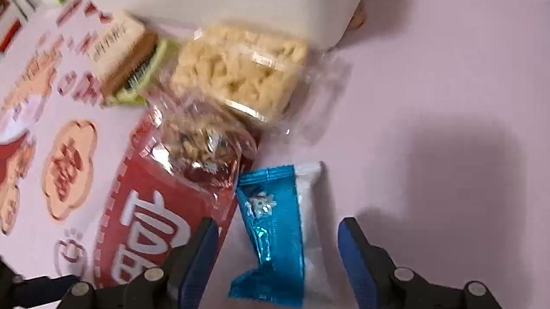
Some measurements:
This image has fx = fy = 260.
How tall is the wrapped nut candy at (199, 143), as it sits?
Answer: about 0.03 m
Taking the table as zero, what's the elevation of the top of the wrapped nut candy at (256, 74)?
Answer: about 0.03 m
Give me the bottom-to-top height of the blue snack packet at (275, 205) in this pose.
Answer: about 0.02 m
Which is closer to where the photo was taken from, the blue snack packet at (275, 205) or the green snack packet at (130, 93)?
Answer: the blue snack packet
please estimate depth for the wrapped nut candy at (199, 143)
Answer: about 0.13 m
